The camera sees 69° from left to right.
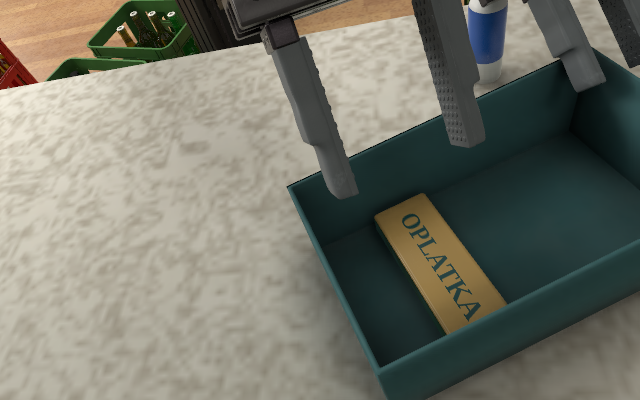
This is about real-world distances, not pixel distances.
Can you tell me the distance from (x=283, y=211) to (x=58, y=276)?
0.711 ft

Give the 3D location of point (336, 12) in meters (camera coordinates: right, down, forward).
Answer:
(0.070, -0.800, 2.000)

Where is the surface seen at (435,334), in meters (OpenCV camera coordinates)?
(0.079, 0.092, 0.320)

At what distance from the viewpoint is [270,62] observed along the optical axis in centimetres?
55.6

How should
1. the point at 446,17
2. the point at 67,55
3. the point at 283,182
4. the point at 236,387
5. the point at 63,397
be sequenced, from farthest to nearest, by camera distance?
the point at 67,55, the point at 283,182, the point at 63,397, the point at 236,387, the point at 446,17

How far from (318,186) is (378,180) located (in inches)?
1.94

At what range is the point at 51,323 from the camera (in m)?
0.401

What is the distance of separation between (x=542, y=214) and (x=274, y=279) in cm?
21.3

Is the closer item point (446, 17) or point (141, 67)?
point (446, 17)

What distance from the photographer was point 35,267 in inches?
17.47

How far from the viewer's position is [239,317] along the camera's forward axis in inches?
14.32

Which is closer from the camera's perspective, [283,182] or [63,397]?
[63,397]

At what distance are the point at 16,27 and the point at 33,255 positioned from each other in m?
2.810

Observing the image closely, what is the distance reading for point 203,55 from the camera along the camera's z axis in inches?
23.52

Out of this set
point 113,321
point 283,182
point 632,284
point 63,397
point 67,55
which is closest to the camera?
point 632,284

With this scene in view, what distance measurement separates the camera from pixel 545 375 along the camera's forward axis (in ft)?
0.957

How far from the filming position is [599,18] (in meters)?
0.473

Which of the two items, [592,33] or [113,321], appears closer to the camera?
[113,321]

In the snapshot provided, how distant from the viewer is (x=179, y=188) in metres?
0.463

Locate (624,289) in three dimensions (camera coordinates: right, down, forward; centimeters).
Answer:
(19.0, 5.6, 29.2)

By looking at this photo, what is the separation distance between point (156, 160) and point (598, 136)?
412 mm

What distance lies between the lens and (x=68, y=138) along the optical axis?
0.556 meters

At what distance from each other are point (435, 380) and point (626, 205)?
199 mm
